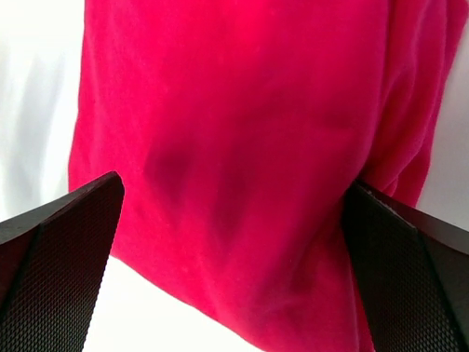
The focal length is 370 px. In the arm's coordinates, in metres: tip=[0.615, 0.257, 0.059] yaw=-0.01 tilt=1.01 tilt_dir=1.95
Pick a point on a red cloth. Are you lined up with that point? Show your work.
Red cloth: pixel (268, 52)
Spot straight below the gripper: (227, 179)
Offset right in the image ≈ 0.027 m
Offset up in the image ≈ 0.044 m
Image right, in the arm's axes = (cos(yaw), sin(yaw)) = (cos(-0.01), sin(-0.01)) = (1.000, -0.010)
Image up, in the arm's axes = (-sin(yaw), cos(yaw)) = (0.010, 1.000)
Move = offset right × image right + offset up × image up = 0.027 × (1.000, -0.010) + 0.044 × (0.010, 1.000) = (0.027, 0.044) m
New position = tip + move = (0.615, 0.257) + (0.027, 0.044) = (0.642, 0.301) m
Distance to move = √(0.027² + 0.044²) = 0.052 m
Lined up (within 0.02 m)? 0.052 ≥ 0.02, so no
